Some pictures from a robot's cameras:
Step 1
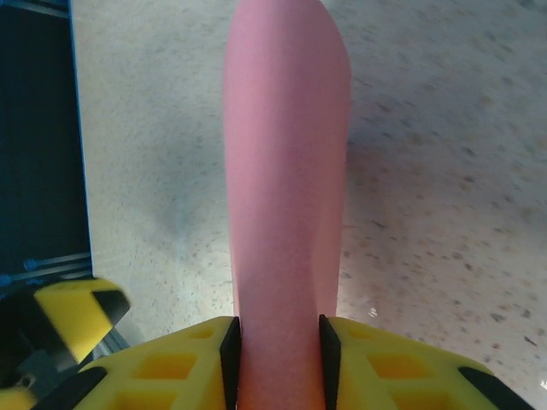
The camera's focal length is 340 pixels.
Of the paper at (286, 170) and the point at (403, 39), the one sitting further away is the point at (403, 39).
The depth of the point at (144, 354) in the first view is 6.8 centimetres.
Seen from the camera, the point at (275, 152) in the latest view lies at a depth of 8.1 centimetres.
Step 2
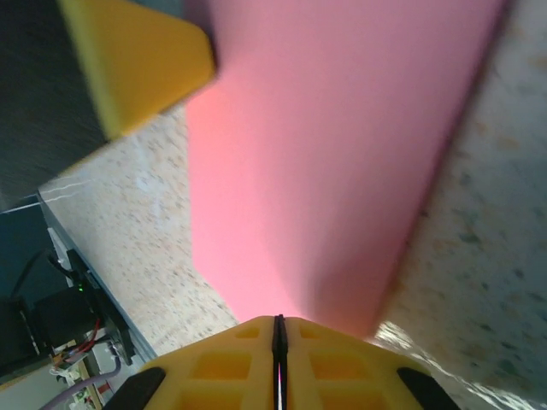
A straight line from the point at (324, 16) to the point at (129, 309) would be 33.4 centimetres long.
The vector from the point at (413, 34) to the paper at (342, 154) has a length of 2.9 centimetres.
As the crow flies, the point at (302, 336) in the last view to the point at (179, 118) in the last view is 9.6 centimetres.
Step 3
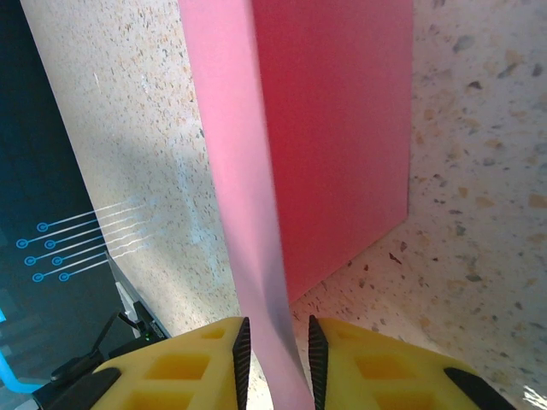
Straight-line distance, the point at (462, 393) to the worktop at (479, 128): 4.9 centimetres.
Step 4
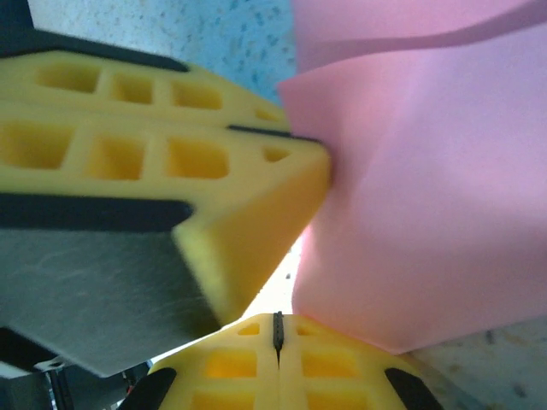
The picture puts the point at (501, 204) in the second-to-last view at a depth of 6.7 centimetres.
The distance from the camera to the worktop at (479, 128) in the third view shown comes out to 6.6 centimetres.
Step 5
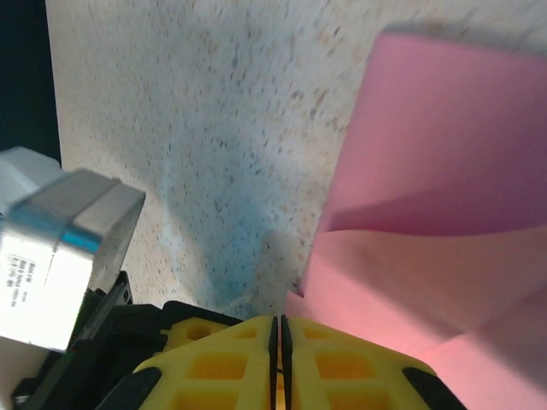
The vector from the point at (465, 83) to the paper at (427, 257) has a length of 4.7 centimetres.
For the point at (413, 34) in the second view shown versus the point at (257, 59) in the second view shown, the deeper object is the point at (257, 59) in the second view shown.
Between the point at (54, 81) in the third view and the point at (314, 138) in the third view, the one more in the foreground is the point at (314, 138) in the third view.
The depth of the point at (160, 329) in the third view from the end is 46.3 centimetres.
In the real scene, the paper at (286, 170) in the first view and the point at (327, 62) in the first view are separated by 3.3 centimetres, point to point.
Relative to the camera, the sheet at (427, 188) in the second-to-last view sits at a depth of 6.0 centimetres.
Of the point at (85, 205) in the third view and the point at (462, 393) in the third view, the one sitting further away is the point at (85, 205) in the third view.
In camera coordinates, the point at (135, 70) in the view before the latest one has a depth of 6.8 centimetres.
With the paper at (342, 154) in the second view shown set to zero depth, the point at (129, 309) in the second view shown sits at 25.1 centimetres.
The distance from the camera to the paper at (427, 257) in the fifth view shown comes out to 9.6 centimetres.
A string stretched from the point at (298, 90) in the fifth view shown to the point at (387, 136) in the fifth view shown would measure 4.2 centimetres.
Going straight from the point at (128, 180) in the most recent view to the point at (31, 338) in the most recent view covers 21.1 centimetres.
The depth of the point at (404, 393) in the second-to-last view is 5.4 centimetres.
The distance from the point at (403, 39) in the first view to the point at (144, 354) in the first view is 15.2 centimetres.
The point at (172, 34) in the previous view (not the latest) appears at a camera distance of 12.8 centimetres.
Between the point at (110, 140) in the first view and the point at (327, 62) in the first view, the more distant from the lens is the point at (110, 140) in the first view.
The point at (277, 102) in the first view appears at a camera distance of 8.3 centimetres.
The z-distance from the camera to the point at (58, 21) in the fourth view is 31.2 centimetres.
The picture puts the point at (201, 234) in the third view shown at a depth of 20.9 centimetres.
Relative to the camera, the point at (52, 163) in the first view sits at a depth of 59.1 centimetres.
